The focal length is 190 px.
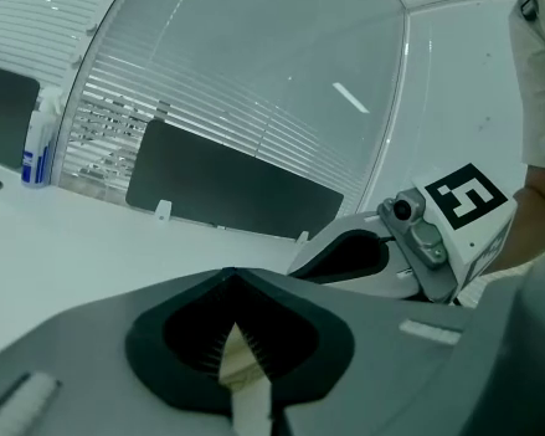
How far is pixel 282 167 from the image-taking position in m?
0.658

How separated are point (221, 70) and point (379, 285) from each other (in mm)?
578

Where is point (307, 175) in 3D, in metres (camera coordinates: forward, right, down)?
(0.736, 0.141, -0.163)

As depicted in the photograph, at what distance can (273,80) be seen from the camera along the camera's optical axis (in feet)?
1.650

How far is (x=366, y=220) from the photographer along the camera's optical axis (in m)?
0.188

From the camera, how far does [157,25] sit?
0.258 meters

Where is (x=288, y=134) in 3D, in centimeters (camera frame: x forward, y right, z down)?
(61.8, 6.4, -28.7)

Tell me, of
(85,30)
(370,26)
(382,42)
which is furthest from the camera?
(382,42)

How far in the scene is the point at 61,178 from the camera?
0.934ft

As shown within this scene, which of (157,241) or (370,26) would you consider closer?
(157,241)

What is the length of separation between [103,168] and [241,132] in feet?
1.343

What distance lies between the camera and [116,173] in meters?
0.364

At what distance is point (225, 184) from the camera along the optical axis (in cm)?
52.1

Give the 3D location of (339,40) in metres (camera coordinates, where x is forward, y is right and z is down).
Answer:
(0.552, 0.315, -0.692)

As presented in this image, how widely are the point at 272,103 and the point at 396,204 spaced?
1.733 ft

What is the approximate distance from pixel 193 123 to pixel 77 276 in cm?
43.8

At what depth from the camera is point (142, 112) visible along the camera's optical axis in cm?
34.4

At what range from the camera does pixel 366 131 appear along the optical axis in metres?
0.821

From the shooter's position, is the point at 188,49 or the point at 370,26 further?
the point at 370,26

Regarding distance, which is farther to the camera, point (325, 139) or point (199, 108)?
point (325, 139)

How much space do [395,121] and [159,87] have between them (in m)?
1.106

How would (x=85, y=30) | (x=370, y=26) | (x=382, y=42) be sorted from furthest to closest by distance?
(x=382, y=42) > (x=370, y=26) > (x=85, y=30)

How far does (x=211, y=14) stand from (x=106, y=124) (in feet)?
1.417
